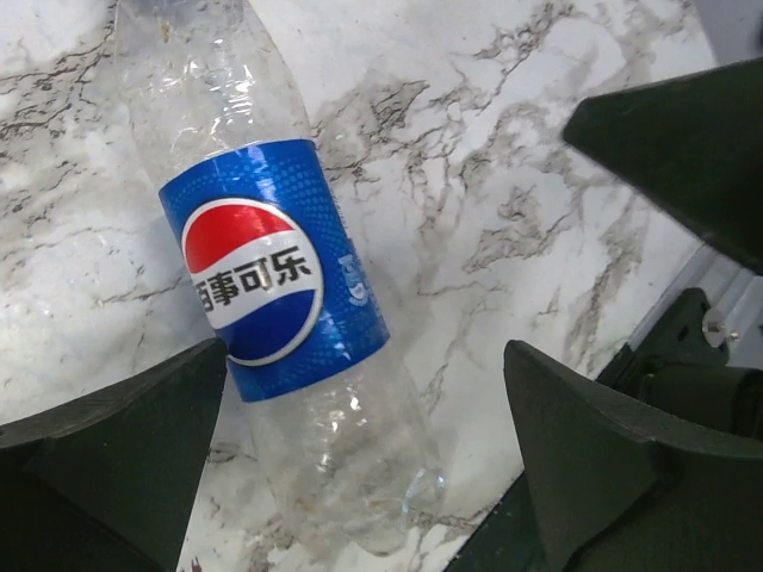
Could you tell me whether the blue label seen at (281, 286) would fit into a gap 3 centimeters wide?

no

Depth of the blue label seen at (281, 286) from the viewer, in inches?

6 inches

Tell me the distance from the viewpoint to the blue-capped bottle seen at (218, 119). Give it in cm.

15 centimeters

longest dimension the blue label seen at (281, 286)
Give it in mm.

76 millimeters

